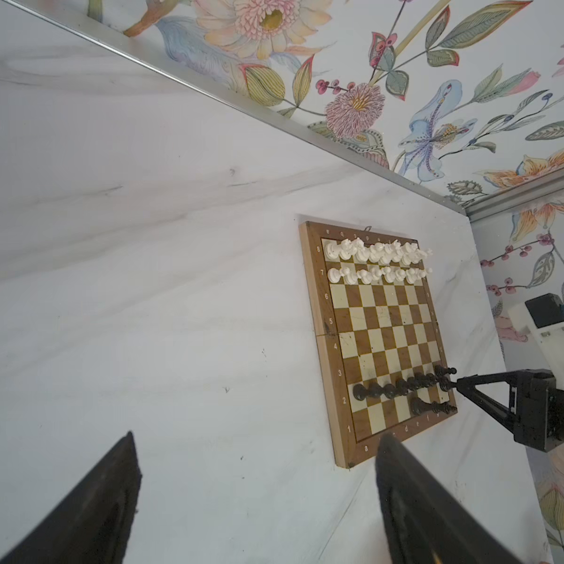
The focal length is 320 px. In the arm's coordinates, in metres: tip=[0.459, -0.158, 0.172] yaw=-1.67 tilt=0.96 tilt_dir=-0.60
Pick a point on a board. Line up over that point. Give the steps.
Board: pixel (374, 322)
Where the gripper would land: (123, 423)
Gap right in the picture ≈ 0.272 m
Gap up in the picture ≈ 0.092 m
Picture right, in the arm's axes = (cos(yaw), sin(yaw)) = (cos(-1.67), sin(-1.67)) = (-0.099, -0.995)
Picture up, in the arm's axes = (-sin(yaw), cos(yaw)) = (0.995, -0.099)
Move = gap right × picture right + gap up × picture up = 0.272 × (-0.099, -0.995) + 0.092 × (0.995, -0.099) = (0.065, -0.280) m
New position = tip + move = (0.459, -0.158) + (0.065, -0.280) = (0.524, -0.438) m
Distance to move = √(0.065² + (-0.280)²) = 0.287 m
Lined up before moving (within 0.02 m)? 0.287 ≥ 0.02, so no
